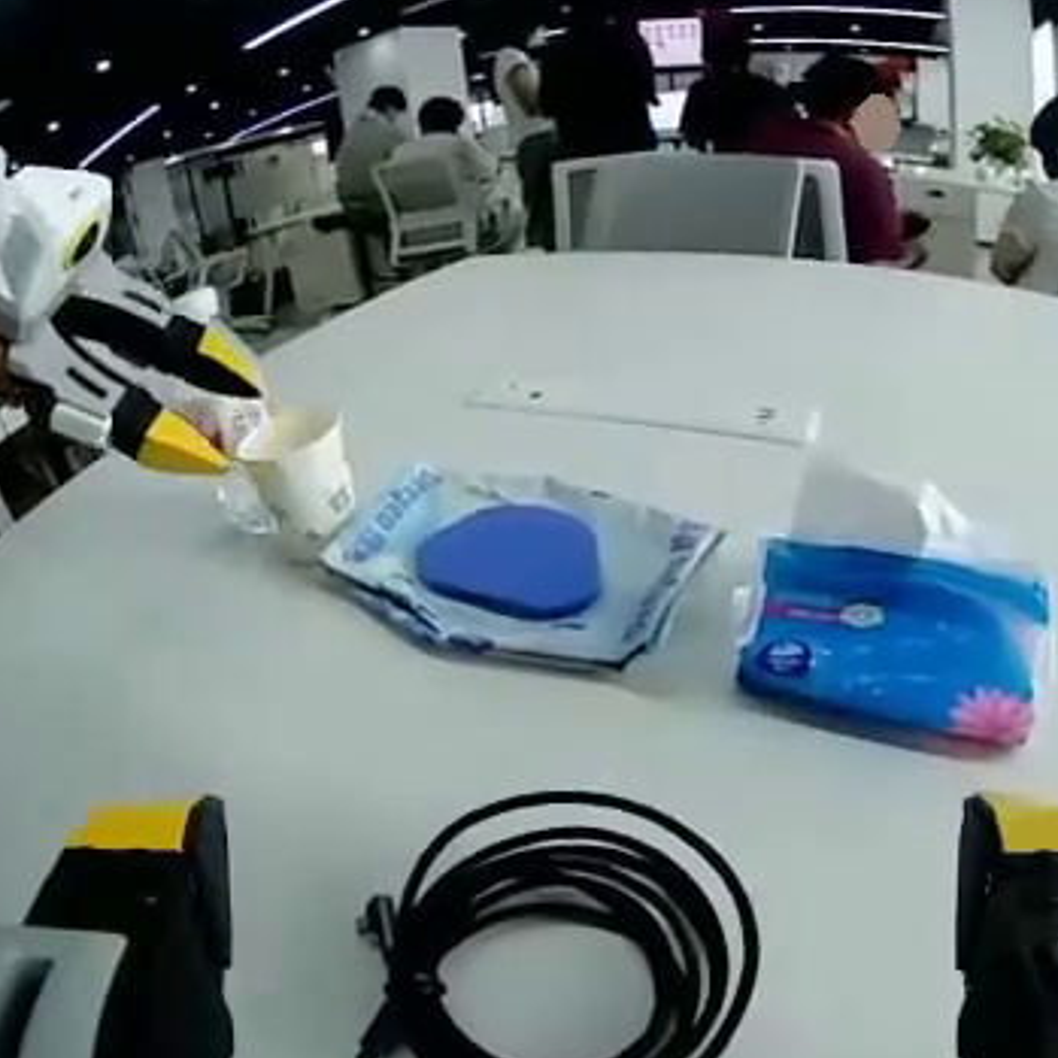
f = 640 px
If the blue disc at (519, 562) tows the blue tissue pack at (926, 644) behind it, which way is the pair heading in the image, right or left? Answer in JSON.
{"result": "left"}
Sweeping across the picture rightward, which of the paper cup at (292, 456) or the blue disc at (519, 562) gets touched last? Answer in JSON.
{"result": "the blue disc"}
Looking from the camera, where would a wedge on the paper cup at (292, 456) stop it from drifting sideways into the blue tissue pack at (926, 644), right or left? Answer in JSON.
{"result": "right"}
